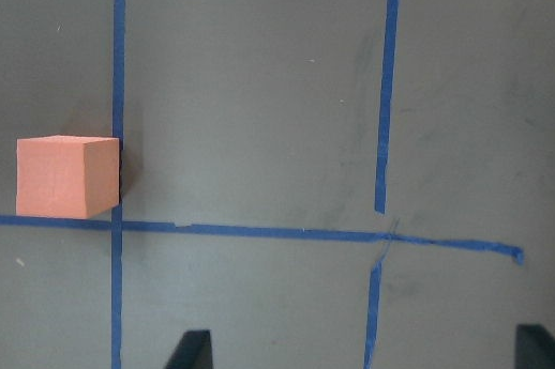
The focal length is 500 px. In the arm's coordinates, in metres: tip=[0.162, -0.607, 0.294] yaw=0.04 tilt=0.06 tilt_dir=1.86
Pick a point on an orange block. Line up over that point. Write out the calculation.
Orange block: at (68, 174)
Going straight down, the gripper lands at: (344, 207)
Offset right in the picture ≈ -0.225 m
Offset up in the picture ≈ 0.039 m
Picture right, in the arm's axes = (cos(yaw), sin(yaw)) = (cos(0.04), sin(0.04)) = (0.999, 0.040)
Picture up, in the arm's axes = (-sin(yaw), cos(yaw)) = (-0.040, 0.999)
Move = offset right * picture right + offset up * picture up = -0.225 * (0.999, 0.040) + 0.039 * (-0.040, 0.999) = (-0.226, 0.030) m
Target = tip + move = (0.162, -0.607) + (-0.226, 0.030) = (-0.064, -0.577) m
Distance to move = sqrt((-0.226)^2 + 0.030^2) = 0.228 m
Lined up already (within 0.02 m)? 0.228 >= 0.02, so no
